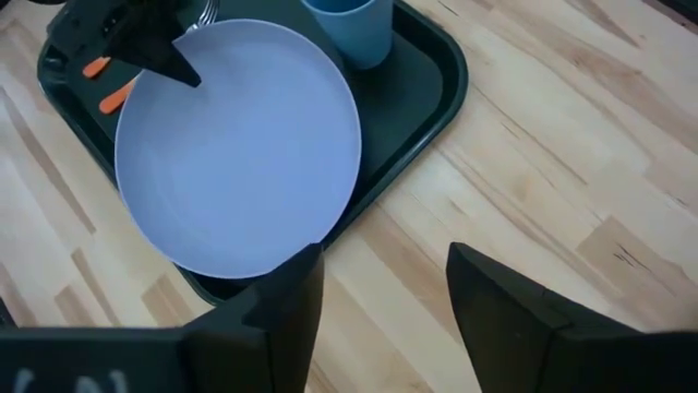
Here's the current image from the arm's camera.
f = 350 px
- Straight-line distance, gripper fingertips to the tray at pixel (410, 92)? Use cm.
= 29.5
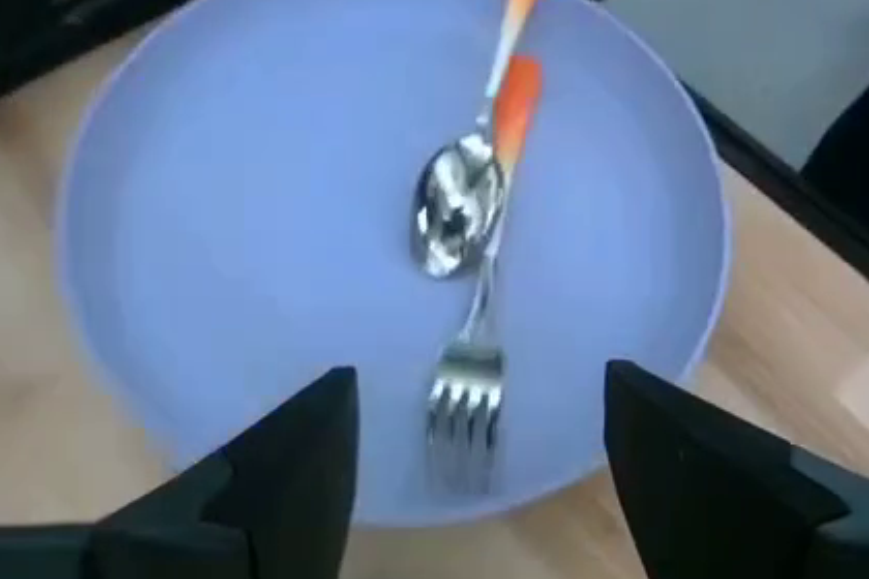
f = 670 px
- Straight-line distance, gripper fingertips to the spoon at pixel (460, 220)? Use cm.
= 15.4
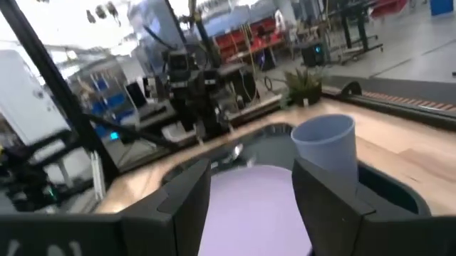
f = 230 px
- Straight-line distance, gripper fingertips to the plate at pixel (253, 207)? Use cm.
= 30.7
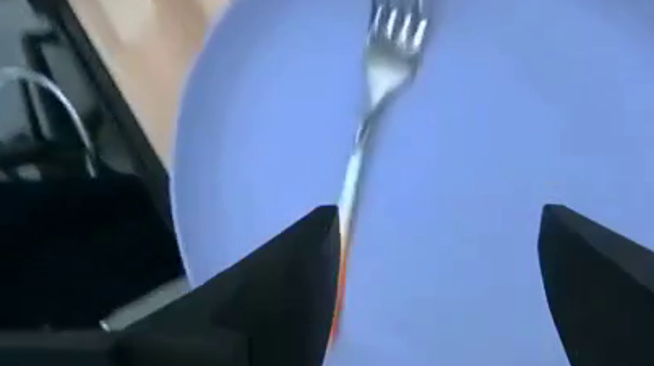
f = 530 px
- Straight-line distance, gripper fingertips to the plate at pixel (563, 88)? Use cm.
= 12.3
